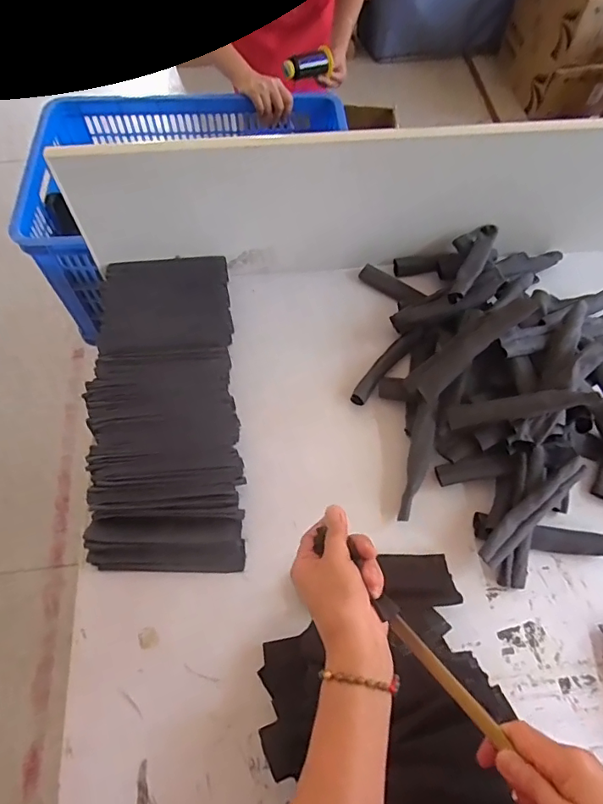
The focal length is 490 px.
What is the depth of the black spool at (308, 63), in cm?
115.9
